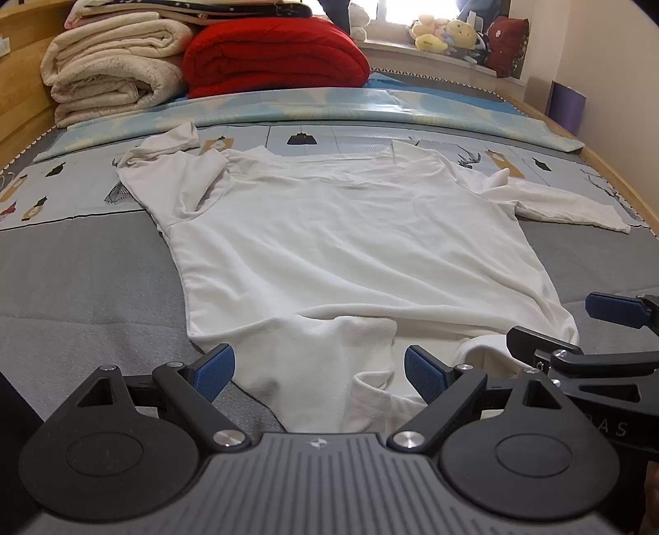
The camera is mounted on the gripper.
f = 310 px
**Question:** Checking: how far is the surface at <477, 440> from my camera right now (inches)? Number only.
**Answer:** 2.2

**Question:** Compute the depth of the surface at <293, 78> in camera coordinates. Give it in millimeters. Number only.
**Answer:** 806

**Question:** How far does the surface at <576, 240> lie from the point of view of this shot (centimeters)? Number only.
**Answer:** 40.6

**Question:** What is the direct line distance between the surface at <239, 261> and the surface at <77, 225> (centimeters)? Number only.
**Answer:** 31.5

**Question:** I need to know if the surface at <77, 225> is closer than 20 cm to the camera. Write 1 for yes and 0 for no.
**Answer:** 0

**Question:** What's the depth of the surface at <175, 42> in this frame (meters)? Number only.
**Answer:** 0.672

